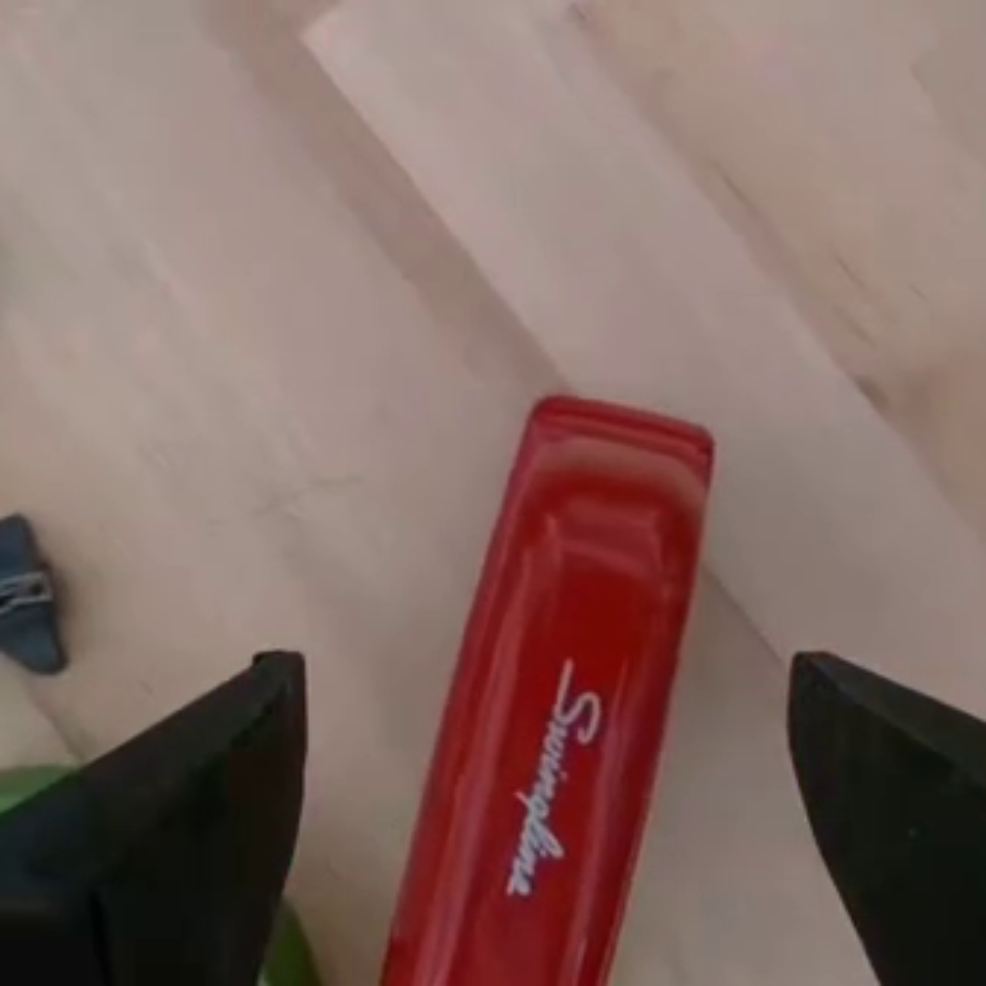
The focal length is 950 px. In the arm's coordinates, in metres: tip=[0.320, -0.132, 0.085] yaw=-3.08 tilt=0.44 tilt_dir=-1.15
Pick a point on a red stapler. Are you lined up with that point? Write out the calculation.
Red stapler: at (538, 787)
Where the gripper would land: (575, 679)
Error right in the picture ≈ -0.006 m
Error up in the picture ≈ -0.017 m
Picture right, in the arm's axes = (cos(yaw), sin(yaw)) = (cos(-3.08), sin(-3.08)) = (-0.998, -0.062)
Picture up, in the arm's axes = (-sin(yaw), cos(yaw)) = (0.062, -0.998)
Move = error right * picture right + error up * picture up = -0.006 * (-0.998, -0.062) + (-0.017) * (0.062, -0.998) = (0.005, 0.017) m
Target = tip + move = (0.320, -0.132) + (0.005, 0.017) = (0.325, -0.115) m
Distance to move = sqrt(0.005^2 + 0.017^2) = 0.018 m
Lined up (within 0.02 m)? 0.018 < 0.02, so yes
